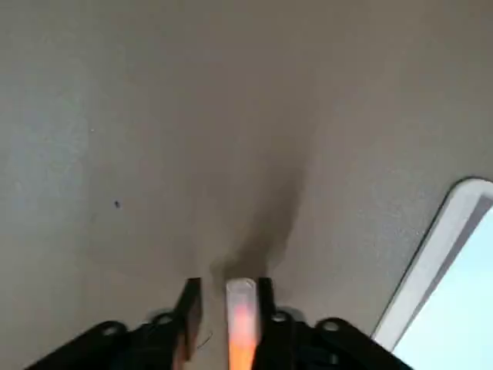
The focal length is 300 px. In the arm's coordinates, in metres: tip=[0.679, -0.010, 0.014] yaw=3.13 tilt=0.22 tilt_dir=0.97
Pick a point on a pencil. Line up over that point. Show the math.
Pencil: pixel (243, 324)
Going straight down, the gripper lands at: (233, 281)
Error right in the picture ≈ 0.005 m
Error up in the picture ≈ -0.025 m
Picture right, in the arm's axes = (cos(yaw), sin(yaw)) = (cos(3.13), sin(3.13)) = (-1.000, 0.012)
Picture up, in the arm's axes = (-sin(yaw), cos(yaw)) = (-0.012, -1.000)
Move = error right × picture right + error up × picture up = 0.005 × (-1.000, 0.012) + (-0.025) × (-0.012, -1.000) = (-0.005, 0.025) m
New position = tip + move = (0.679, -0.010) + (-0.005, 0.025) = (0.674, 0.015) m
Distance to move = √((-0.005)² + 0.025²) = 0.025 m
Lined up already (within 0.02 m)? 0.025 ≥ 0.02, so no
